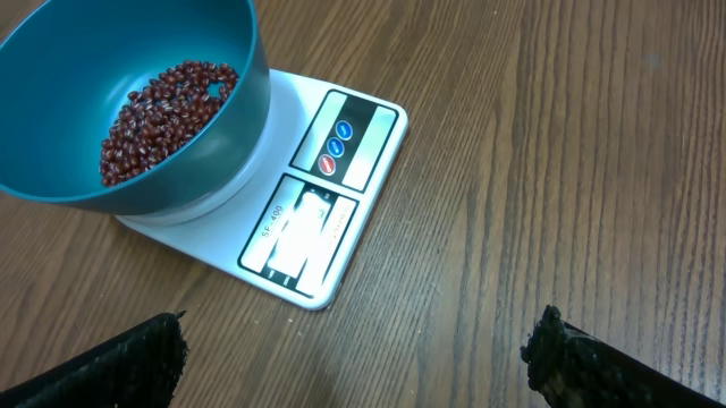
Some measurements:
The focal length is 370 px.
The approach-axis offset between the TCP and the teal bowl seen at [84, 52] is 20 centimeters.
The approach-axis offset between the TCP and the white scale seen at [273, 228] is 13 centimeters.
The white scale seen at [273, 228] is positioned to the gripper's left.
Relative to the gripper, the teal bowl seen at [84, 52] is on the left.
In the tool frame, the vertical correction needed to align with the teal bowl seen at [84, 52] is 6 centimeters up.
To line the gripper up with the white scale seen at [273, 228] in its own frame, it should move 6 centimeters to the left and 4 centimeters down.
